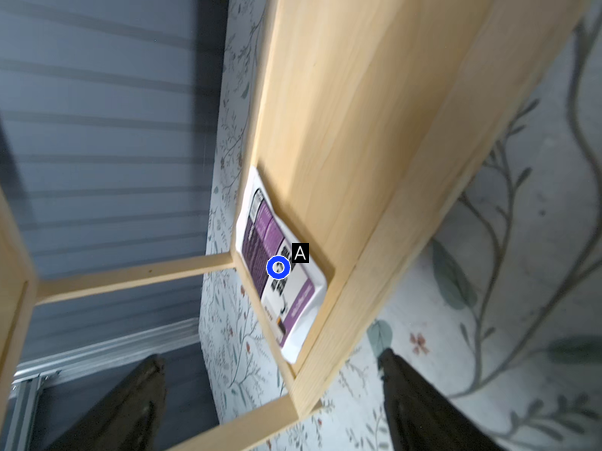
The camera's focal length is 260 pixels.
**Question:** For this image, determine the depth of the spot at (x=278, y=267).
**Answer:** roughly 0.205 m

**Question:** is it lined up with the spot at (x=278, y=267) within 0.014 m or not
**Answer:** no

